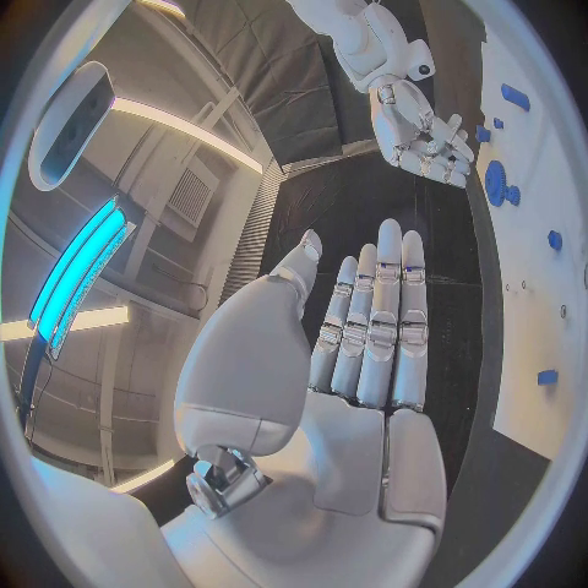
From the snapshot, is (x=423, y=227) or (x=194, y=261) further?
(x=194, y=261)

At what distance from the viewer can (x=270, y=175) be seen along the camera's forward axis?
5.685ft

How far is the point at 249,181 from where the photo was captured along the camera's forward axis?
2.030m

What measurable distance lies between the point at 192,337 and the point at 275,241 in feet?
4.345

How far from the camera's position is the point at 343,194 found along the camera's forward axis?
3.181 feet

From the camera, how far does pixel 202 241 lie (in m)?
2.033

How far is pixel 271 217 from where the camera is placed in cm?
146.4

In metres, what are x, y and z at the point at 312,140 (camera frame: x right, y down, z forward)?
(0.127, -0.965, 1.066)

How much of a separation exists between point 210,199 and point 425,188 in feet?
8.209

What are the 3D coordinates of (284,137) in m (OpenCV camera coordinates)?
(-0.095, -1.029, 1.115)

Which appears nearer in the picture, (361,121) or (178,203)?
(361,121)

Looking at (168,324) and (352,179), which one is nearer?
(352,179)

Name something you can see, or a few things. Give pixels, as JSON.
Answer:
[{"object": "board", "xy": [538, 306]}]

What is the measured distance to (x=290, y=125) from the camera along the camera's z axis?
1019mm

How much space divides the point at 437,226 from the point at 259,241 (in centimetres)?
134.5

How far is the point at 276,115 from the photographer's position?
98.2cm

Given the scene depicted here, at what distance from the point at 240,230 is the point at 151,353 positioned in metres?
1.483

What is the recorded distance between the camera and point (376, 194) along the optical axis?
82.6 centimetres
